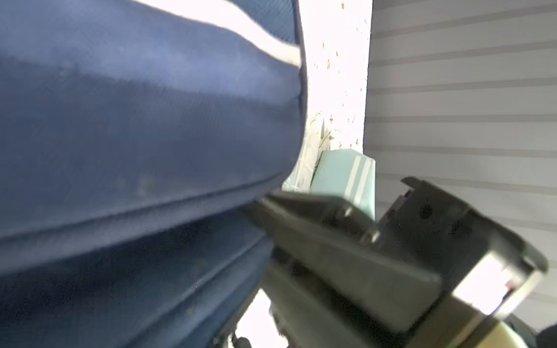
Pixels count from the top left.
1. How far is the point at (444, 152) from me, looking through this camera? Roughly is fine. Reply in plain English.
The camera is 0.69 m from the point at (444, 152).
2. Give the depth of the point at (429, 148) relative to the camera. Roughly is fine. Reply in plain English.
I'd say 0.70 m.
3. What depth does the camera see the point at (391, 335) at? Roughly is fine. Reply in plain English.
It's roughly 0.12 m from the lens.
